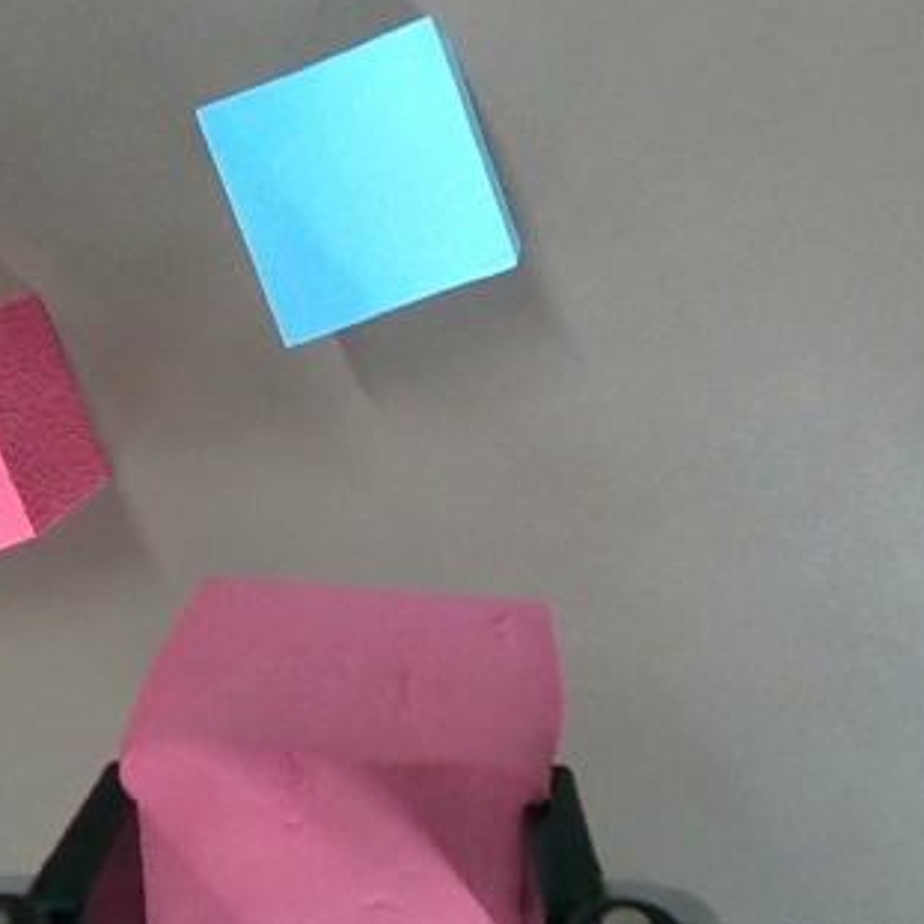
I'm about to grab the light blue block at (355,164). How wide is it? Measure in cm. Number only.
5.9
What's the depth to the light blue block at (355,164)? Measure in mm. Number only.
265
